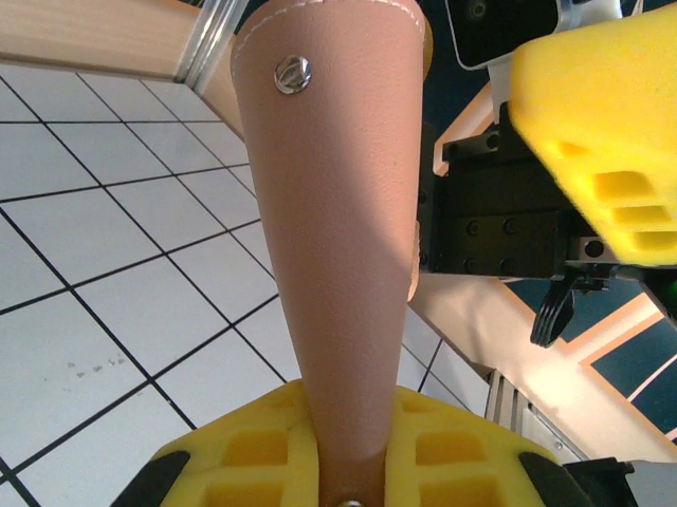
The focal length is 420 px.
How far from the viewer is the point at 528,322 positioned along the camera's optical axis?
0.636 metres

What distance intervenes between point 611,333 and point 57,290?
0.673 meters

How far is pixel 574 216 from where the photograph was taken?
5.93 inches

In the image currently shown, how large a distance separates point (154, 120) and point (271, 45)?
1.925 feet

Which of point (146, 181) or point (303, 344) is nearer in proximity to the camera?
point (303, 344)

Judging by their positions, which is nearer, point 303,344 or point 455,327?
point 303,344

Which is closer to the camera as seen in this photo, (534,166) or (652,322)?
(534,166)

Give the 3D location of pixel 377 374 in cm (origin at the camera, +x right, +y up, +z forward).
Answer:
(0.7, -1.9, 6.8)

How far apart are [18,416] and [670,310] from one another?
371 mm

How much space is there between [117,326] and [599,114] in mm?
352

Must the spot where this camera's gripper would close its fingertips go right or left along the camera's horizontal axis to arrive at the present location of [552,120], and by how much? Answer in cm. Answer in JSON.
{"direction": "right", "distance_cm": 3.8}

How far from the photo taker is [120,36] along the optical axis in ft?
1.956

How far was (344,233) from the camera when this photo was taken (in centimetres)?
6.4

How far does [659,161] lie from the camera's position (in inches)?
2.90

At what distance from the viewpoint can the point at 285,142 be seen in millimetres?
64

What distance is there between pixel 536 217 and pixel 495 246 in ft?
0.062

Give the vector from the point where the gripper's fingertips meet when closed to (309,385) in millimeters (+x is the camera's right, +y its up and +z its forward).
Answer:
(-6, 12, -23)

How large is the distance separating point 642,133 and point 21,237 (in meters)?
0.407

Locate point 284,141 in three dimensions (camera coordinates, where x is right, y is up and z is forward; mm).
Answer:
(-8, 18, 64)

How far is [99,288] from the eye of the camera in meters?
0.347

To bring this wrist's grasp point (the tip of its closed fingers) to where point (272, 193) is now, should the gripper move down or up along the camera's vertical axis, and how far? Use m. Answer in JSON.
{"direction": "up", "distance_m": 0.044}

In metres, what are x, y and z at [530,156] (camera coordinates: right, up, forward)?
(0.073, 0.037, 0.157)

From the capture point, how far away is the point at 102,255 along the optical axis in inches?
14.63

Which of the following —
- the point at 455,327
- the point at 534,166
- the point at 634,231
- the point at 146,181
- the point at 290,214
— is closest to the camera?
the point at 290,214

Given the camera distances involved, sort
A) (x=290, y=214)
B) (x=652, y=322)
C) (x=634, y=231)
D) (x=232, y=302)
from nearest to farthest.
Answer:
(x=290, y=214), (x=634, y=231), (x=232, y=302), (x=652, y=322)

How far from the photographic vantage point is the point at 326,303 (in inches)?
2.60

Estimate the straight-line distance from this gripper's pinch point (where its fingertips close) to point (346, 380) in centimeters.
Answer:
3.1
